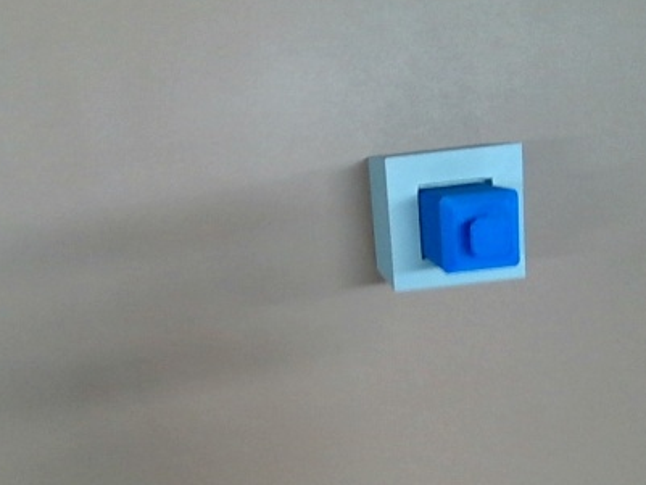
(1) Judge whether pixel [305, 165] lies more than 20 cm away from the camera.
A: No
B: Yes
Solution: B
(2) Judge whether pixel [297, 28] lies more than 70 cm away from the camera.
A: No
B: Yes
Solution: A
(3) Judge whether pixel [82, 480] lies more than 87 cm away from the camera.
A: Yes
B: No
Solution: B
